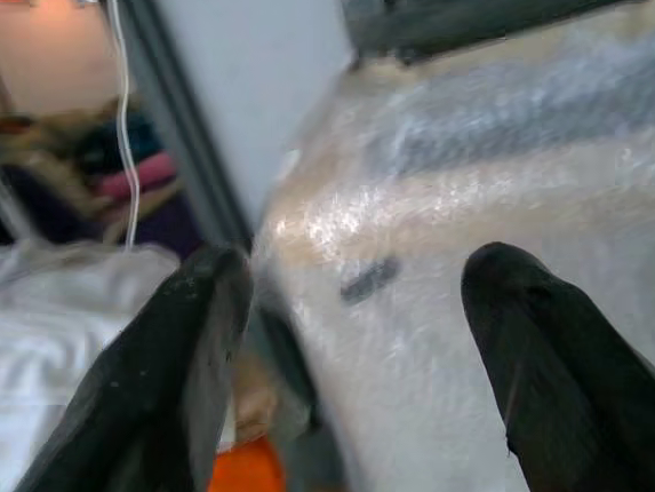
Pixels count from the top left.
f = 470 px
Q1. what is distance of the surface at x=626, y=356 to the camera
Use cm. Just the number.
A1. 6.6

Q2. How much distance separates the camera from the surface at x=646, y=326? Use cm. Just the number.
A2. 30.9

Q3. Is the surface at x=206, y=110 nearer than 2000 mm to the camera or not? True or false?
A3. True.

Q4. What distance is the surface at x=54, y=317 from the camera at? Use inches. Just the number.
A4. 14.6

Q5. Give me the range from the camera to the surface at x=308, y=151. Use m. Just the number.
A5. 0.387

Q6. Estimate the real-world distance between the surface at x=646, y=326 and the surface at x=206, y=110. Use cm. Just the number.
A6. 79.1

